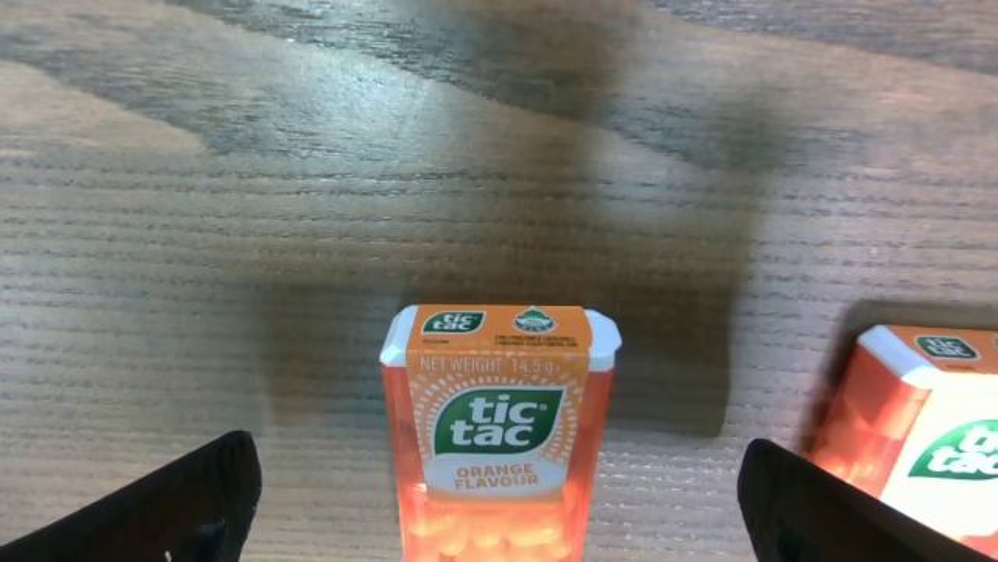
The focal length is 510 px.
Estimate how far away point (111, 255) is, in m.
0.090
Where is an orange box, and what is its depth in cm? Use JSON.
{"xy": [496, 372], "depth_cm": 8.0}
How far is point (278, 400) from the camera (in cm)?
10.3
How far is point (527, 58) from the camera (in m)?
0.075
